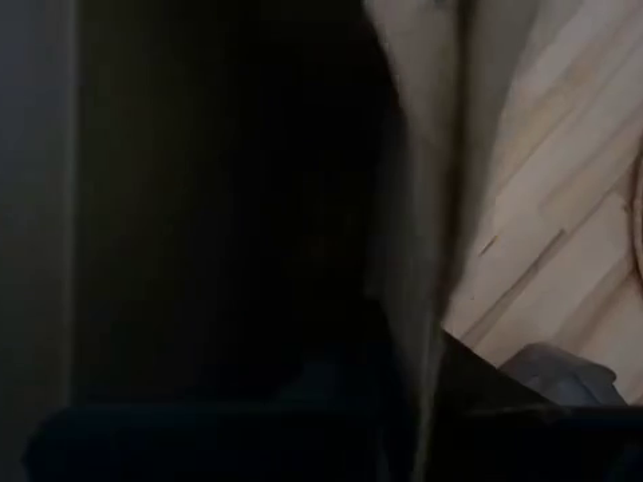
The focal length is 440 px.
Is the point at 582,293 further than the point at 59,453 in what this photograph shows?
Yes

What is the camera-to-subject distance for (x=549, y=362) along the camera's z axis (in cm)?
31.8

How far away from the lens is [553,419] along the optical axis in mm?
34

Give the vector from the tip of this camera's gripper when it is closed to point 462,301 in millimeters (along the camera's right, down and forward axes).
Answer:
(101, 31, 246)

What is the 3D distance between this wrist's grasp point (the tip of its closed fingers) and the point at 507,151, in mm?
285

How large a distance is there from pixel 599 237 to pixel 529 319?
0.288 ft

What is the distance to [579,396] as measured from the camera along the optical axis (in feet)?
0.907

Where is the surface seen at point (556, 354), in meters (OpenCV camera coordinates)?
(0.188, 0.091, 0.333)

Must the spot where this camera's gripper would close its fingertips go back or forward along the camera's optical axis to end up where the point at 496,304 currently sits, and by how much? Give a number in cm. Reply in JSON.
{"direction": "forward", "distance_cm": 24.4}

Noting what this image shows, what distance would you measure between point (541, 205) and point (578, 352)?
12.8 cm

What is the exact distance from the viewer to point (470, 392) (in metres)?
0.060

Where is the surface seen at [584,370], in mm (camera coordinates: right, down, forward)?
(183, 90, 288)

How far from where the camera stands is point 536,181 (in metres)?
0.342

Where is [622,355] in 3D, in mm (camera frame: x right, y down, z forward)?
(253, 96, 346)

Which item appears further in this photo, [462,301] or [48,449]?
[462,301]

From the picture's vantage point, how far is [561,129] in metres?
0.337

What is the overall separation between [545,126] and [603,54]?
0.072 m

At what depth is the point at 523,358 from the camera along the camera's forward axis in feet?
1.130

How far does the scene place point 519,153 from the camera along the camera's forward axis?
13.46 inches

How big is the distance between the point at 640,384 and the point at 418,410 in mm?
386

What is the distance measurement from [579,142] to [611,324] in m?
0.154

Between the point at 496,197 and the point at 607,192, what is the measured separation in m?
0.091

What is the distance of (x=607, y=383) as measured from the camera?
0.945ft

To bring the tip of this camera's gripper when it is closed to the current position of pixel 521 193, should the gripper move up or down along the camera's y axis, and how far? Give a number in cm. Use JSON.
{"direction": "up", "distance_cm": 5.9}
